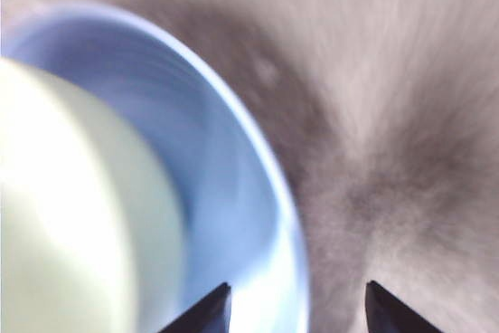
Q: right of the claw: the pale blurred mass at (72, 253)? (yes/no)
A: No.
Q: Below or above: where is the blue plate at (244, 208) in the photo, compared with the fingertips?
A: In the photo, the blue plate at (244, 208) is above the fingertips.
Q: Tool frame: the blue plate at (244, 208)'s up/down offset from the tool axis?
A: Should be 0.014 meters up.
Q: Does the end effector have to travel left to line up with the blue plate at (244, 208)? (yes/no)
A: Yes.
